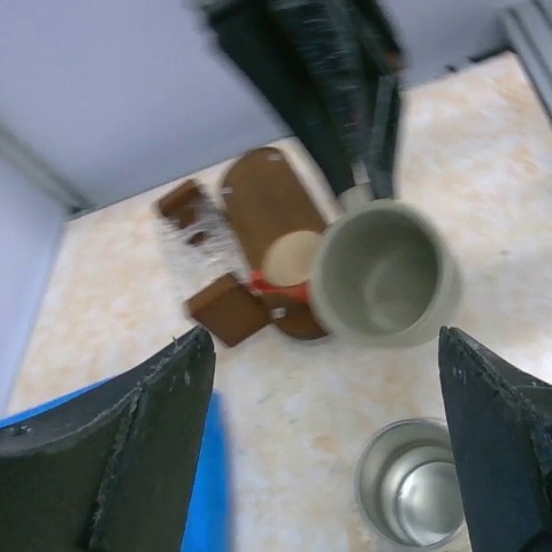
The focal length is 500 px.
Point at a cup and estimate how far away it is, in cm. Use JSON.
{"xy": [386, 281], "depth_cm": 25.2}
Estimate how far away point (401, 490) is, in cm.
38.1
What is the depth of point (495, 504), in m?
0.10
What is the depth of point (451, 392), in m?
0.13
